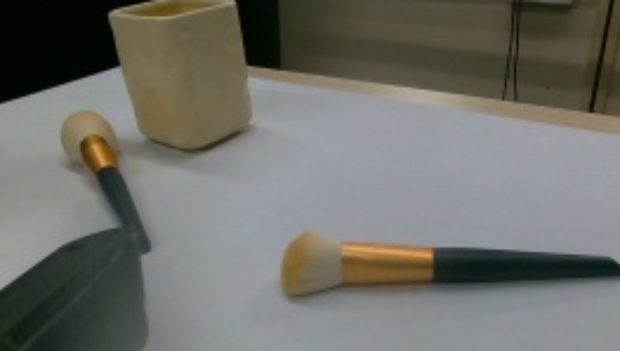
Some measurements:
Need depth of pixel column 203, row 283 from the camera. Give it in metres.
0.27 m
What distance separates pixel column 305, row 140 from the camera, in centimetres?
44 cm
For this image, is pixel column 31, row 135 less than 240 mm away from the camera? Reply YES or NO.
NO
